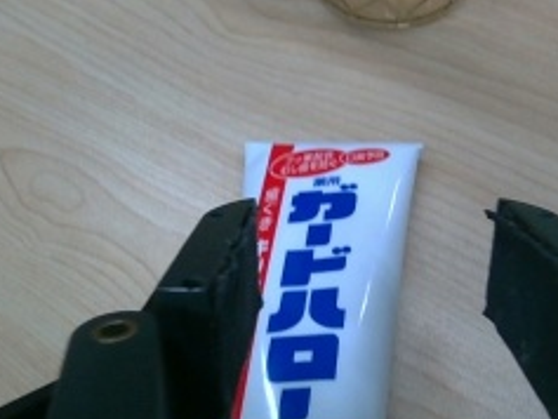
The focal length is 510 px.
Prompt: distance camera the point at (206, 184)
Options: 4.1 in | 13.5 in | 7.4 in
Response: 7.4 in

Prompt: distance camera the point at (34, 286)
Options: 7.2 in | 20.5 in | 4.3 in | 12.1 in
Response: 7.2 in

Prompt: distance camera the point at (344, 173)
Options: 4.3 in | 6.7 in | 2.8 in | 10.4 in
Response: 6.7 in

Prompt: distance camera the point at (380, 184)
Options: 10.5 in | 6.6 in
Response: 6.6 in

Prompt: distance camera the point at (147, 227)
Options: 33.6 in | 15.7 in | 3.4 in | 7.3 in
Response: 7.3 in

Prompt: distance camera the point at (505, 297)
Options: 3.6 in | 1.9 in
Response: 3.6 in

